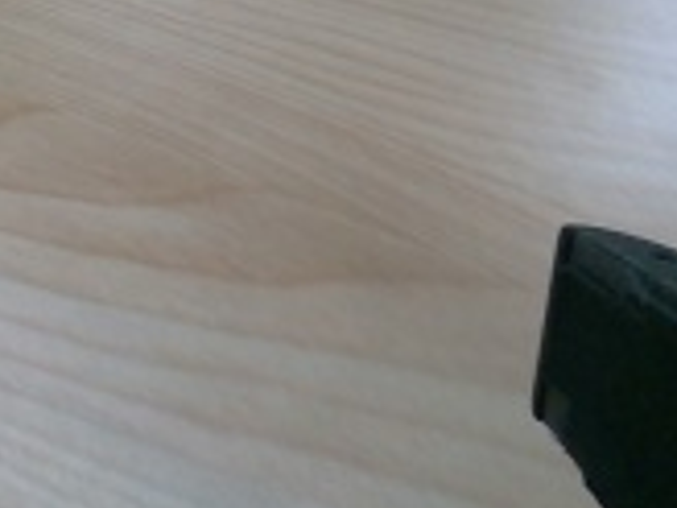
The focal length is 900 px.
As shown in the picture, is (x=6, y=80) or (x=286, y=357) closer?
(x=286, y=357)

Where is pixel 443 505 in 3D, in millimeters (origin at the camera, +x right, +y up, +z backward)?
(16, -40, -151)

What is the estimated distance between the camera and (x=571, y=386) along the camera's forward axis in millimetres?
99

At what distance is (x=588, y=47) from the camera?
0.223 meters

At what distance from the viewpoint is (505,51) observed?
0.721 feet

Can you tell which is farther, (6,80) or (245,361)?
(6,80)

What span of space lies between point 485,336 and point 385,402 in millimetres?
23

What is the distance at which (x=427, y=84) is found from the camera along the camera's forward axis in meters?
0.211

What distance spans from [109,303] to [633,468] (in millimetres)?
104

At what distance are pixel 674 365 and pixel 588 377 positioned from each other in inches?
0.49

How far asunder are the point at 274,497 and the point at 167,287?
0.150 feet

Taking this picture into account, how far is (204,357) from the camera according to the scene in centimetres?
16.3

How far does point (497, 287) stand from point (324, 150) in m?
0.046

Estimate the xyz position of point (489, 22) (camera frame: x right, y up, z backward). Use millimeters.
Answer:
(34, 55, -226)

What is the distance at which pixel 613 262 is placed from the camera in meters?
0.094

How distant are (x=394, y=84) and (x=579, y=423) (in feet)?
0.411

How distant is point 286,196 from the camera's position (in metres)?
0.188

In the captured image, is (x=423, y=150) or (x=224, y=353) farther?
(x=423, y=150)

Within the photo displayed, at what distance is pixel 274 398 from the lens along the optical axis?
0.523ft

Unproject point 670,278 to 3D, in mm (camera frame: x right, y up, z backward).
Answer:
(29, -2, -90)

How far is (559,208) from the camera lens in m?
0.192
